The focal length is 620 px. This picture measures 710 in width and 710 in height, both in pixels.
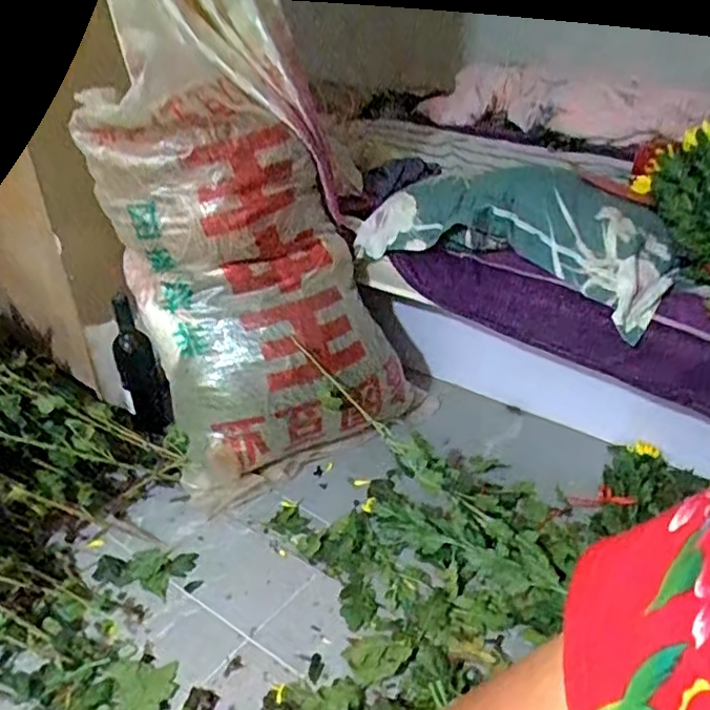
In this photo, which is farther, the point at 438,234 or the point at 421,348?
the point at 421,348

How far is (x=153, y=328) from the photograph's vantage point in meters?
1.043

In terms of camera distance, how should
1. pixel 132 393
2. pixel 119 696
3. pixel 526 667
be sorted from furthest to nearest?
pixel 132 393, pixel 119 696, pixel 526 667

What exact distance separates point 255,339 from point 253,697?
0.506m

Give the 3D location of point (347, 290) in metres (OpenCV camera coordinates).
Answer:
(-0.014, -0.115, 1.110)

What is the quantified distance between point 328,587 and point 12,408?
0.579 meters

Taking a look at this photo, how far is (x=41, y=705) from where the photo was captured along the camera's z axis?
2.542 feet

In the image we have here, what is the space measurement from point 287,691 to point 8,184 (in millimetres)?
921

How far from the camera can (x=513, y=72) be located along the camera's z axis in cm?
154.8

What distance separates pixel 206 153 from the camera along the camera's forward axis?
3.033 feet

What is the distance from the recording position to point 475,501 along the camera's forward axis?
0.941m

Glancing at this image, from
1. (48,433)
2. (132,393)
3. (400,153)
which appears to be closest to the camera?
(48,433)

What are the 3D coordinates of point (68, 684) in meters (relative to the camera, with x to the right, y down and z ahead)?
(-0.366, 0.421, 0.796)

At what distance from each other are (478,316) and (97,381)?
73.5cm

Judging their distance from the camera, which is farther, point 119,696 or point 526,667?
point 119,696

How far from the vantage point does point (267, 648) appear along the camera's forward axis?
83.6 cm

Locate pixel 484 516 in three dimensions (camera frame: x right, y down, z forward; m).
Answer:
(0.193, 0.240, 0.926)

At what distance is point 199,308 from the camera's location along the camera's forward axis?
101.4cm

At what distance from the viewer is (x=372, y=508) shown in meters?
1.000

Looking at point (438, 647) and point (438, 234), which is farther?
point (438, 234)

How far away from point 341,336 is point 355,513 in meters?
0.290

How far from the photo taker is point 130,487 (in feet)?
3.512

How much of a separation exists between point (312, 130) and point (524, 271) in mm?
436
